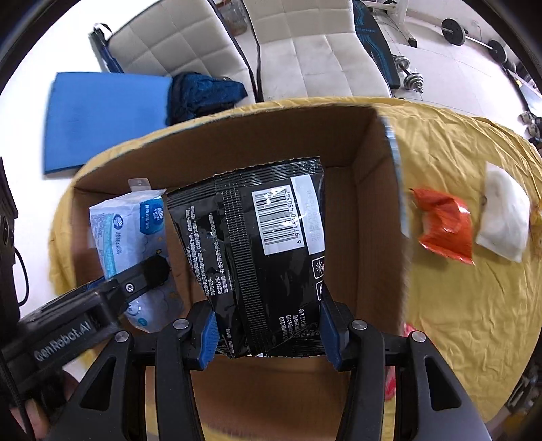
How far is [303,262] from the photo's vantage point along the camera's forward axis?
0.091m

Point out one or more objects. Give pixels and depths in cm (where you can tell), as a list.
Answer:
- box (373,238): 13.5 cm
- orange packet (447,231): 13.3 cm
- black snack bag (257,258): 9.1 cm
- blue mat (104,116)
- white packet (504,217)
- yellow cloth (475,322)

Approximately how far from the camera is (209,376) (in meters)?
0.213

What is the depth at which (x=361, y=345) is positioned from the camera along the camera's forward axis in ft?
0.207

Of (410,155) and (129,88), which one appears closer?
(410,155)

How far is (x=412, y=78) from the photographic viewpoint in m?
0.686

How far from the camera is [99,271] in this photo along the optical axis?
206 mm

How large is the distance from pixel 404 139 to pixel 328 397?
11.26 inches

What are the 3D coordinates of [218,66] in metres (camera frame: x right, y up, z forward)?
(-0.168, 0.540, 0.516)

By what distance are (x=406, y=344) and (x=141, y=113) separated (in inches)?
27.42

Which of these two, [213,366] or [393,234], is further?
[213,366]

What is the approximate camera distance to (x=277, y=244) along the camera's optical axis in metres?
0.091

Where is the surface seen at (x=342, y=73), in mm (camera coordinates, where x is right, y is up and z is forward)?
(225, 477, 474)

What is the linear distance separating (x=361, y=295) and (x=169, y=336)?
15.9cm

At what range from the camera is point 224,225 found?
91 mm

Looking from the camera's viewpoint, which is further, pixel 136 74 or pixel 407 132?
pixel 136 74

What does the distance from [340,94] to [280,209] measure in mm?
573

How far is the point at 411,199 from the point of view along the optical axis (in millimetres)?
171
